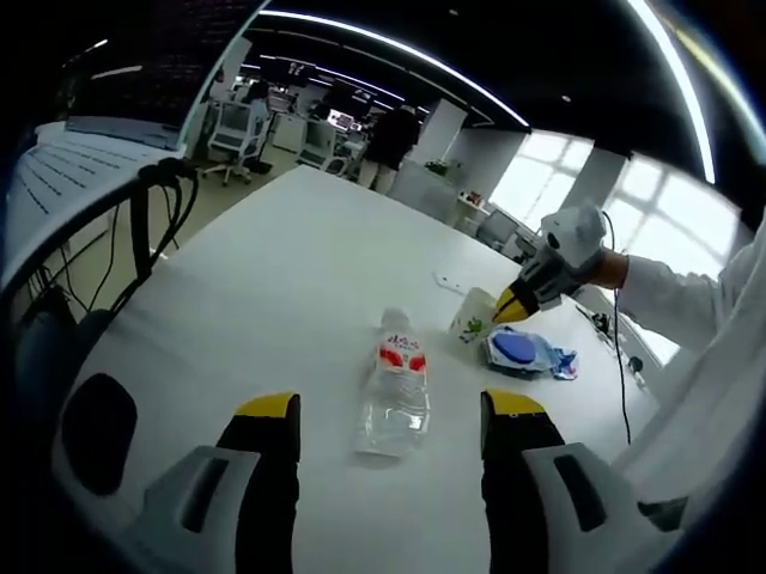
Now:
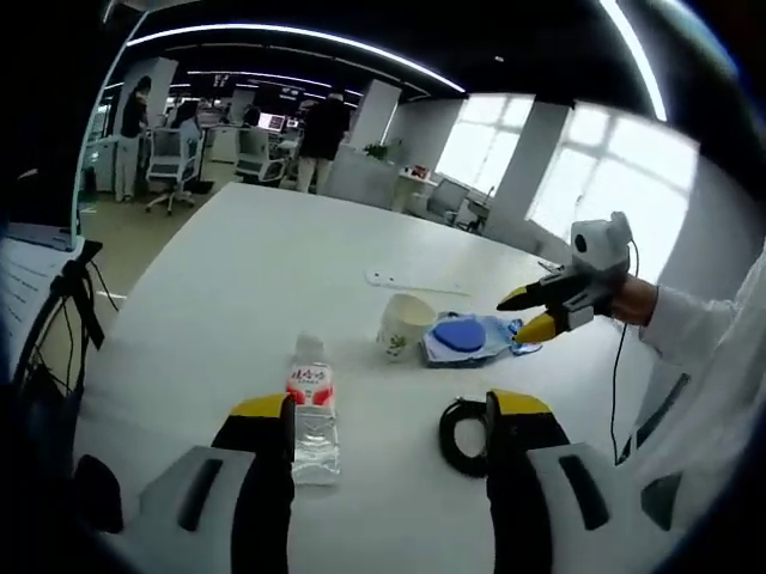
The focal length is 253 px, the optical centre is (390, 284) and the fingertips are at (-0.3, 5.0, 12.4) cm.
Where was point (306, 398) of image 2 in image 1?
[404, 362]
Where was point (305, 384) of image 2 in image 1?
[402, 349]
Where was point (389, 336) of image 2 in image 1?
[466, 319]
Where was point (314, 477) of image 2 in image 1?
[393, 445]
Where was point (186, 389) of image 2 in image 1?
[248, 337]
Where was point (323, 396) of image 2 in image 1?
[419, 362]
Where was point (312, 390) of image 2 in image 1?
[409, 355]
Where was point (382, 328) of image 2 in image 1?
[459, 311]
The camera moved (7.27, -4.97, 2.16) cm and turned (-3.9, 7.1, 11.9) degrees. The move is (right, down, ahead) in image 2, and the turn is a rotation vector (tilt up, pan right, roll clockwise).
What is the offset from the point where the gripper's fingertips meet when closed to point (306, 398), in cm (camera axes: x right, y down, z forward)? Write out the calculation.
In image 1: (404, 362)
Lens distortion: too large to triangulate
Depth ≈ 20.3 cm
Right of the camera ≈ -7.6 cm
Down from the camera ≈ 10.3 cm
From the fingertips = (right, down, depth) - fingertips = (-7.6, 10.3, 20.3) - (-0.3, 5.0, 12.4) = (-7.3, 5.3, 7.9) cm
Between the fingers? no
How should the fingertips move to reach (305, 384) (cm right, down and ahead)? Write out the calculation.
In image 1: (402, 349)
Lens distortion: too large to triangulate
Depth ≈ 21.5 cm
Right of the camera ≈ -8.0 cm
Down from the camera ≈ 9.4 cm
From the fingertips = (right, down, depth) - fingertips = (-8.0, 9.4, 21.5) - (-0.3, 5.0, 12.4) = (-7.7, 4.4, 9.1) cm
Between the fingers? no
